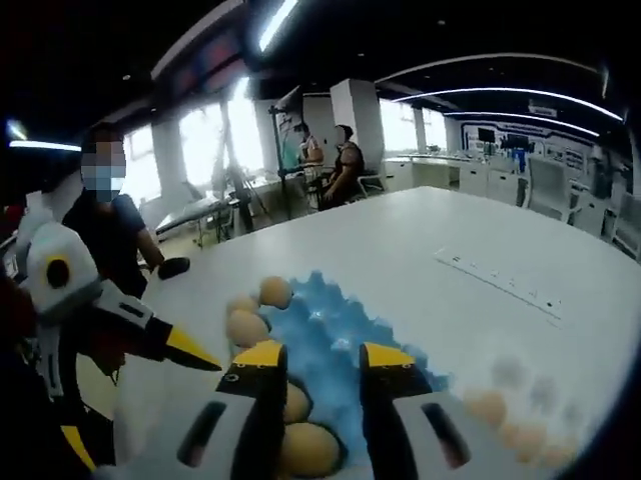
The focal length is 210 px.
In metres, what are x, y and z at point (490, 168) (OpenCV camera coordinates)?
(1.895, -0.899, 1.717)

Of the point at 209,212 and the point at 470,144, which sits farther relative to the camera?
the point at 470,144

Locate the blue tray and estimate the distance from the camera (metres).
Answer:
(331, 335), 0.197 metres

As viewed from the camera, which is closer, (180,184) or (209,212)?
(209,212)

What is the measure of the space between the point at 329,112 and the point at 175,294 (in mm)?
5218

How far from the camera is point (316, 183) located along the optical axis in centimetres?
275.8

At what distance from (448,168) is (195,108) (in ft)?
16.737

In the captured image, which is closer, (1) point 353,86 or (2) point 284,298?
(2) point 284,298

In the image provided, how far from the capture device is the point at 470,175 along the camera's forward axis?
199.5cm

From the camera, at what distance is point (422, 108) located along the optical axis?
502.5 cm

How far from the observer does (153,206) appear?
127.75 inches

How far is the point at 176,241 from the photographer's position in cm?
319.9

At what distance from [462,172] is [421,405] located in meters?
2.822

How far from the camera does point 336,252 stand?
433mm

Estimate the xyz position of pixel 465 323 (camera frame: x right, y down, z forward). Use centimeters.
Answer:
(17.4, 9.4, 20.5)

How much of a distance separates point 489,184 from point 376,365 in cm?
264.3

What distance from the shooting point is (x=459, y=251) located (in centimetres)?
35.8

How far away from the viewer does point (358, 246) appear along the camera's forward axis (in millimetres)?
442
